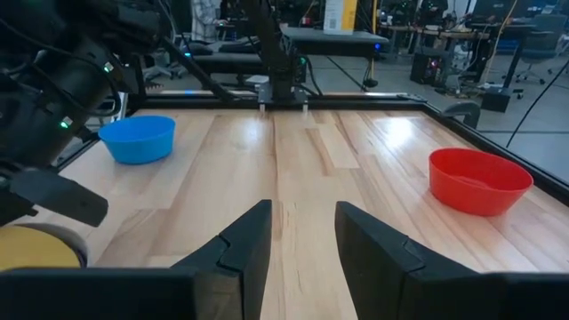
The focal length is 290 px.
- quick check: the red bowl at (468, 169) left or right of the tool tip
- It's right for the red bowl at (468, 169).
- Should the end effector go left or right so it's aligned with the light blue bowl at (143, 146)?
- Looks like left.
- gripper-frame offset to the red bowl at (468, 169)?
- It's 0.268 metres right, 0.105 metres down and 0.300 metres forward.
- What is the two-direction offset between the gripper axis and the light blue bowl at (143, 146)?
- You'd move 0.229 metres left and 0.081 metres down.
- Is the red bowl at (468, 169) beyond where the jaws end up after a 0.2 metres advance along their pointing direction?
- Yes.
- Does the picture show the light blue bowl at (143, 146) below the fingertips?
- No.
